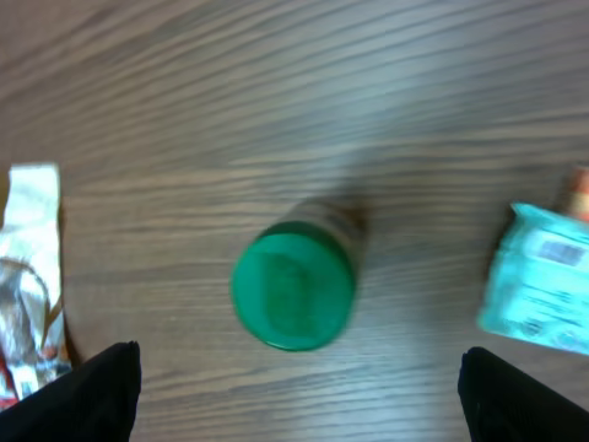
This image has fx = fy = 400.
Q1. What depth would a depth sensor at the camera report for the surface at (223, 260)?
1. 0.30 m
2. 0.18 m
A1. 1.

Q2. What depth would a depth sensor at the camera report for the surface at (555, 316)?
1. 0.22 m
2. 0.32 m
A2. 1.

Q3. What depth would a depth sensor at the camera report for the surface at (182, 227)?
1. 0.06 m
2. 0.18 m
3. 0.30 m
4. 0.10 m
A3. 3.

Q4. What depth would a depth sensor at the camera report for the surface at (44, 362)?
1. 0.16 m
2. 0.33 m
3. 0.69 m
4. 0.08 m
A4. 2.

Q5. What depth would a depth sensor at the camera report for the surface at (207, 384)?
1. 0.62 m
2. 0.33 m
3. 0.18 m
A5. 2.

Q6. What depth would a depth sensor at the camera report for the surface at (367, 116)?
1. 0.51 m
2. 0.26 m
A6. 2.

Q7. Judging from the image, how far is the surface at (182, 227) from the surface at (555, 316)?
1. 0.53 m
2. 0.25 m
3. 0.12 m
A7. 2.

